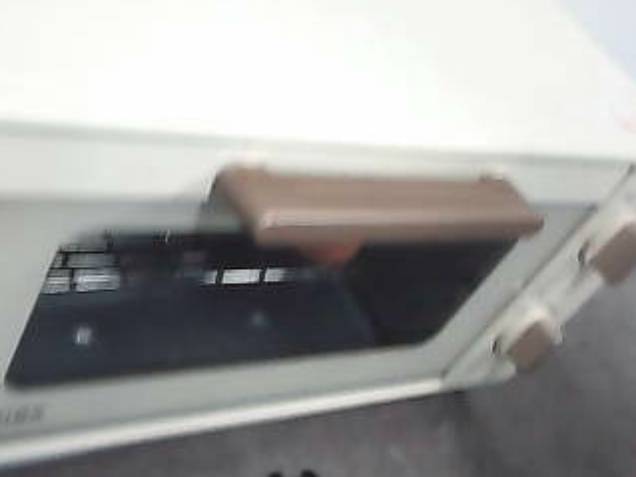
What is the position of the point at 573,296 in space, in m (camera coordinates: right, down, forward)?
(0.137, 0.031, 0.489)

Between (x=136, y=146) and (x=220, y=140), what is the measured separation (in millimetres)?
27

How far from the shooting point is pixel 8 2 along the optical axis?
0.855ft

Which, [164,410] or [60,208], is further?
[164,410]

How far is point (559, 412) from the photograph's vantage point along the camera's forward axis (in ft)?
1.96

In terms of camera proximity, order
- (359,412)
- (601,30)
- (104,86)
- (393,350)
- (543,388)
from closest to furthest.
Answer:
(104,86) → (393,350) → (359,412) → (543,388) → (601,30)

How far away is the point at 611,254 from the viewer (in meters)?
0.45

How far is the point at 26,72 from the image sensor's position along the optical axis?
9.46 inches

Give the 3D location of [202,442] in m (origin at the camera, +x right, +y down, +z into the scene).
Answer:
(-0.057, 0.101, 0.442)

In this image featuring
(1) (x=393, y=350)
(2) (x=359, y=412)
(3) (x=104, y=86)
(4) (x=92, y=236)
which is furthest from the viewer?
(2) (x=359, y=412)

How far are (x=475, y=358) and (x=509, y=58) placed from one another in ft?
0.56

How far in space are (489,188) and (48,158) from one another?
169mm

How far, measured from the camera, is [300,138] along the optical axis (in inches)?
11.24

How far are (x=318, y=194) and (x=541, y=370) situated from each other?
1.256 ft

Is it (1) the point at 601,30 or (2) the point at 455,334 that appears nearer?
(2) the point at 455,334

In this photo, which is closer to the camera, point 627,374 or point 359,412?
point 359,412

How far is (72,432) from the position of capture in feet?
1.21

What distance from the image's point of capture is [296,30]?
0.34m

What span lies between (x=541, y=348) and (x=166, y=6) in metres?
0.29

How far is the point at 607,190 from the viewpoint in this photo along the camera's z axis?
1.354 feet

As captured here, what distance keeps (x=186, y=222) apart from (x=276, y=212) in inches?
1.53

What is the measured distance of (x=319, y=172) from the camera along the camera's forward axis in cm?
30.1

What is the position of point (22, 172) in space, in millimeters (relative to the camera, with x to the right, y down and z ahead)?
(-79, -18, 243)
